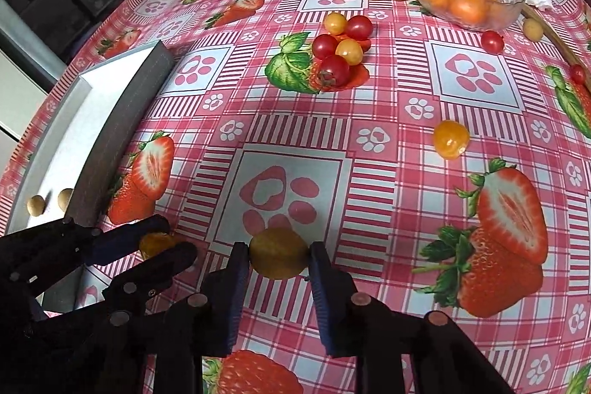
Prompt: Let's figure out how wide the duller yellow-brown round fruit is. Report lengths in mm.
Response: 26

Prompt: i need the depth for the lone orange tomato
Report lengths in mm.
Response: 114

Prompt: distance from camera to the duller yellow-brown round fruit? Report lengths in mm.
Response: 111

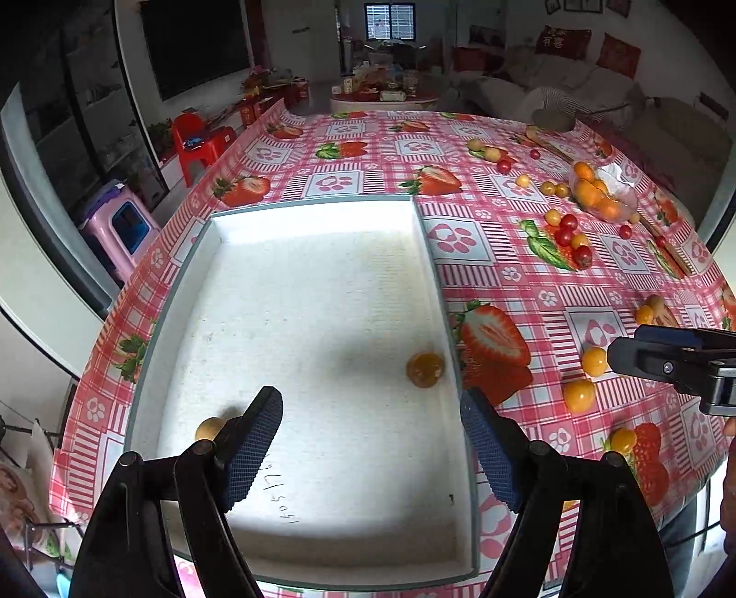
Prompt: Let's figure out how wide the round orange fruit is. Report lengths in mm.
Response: 23

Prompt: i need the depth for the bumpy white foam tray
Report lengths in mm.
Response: 222

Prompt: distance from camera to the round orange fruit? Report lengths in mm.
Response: 165

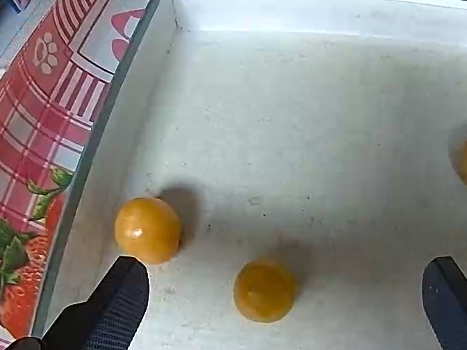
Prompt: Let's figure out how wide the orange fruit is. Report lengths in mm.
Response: 21

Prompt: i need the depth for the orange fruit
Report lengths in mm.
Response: 130

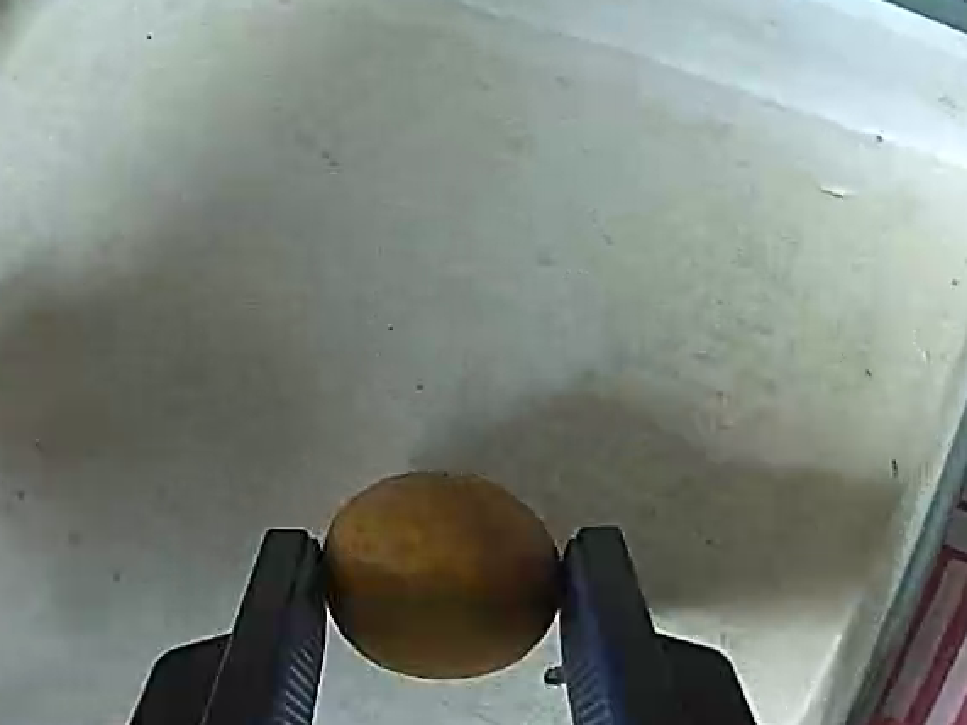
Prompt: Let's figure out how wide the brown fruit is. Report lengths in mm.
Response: 26

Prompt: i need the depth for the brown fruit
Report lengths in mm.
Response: 110

